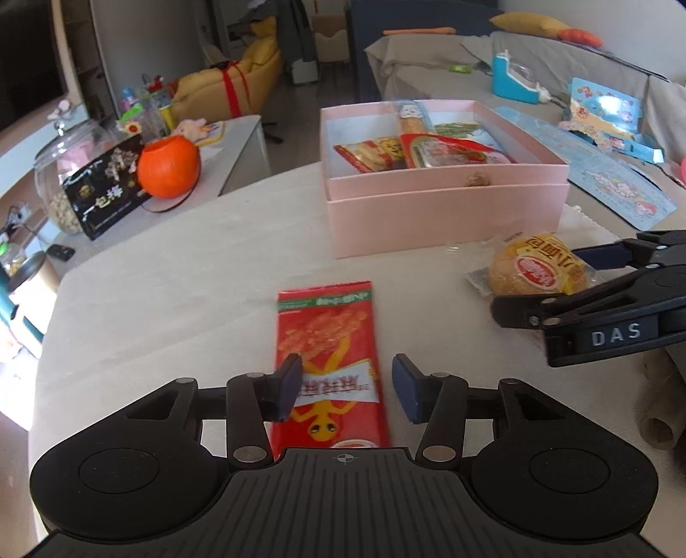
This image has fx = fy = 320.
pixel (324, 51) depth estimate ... 250 centimetres
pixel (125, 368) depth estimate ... 19 centimetres
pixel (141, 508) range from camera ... 4 centimetres
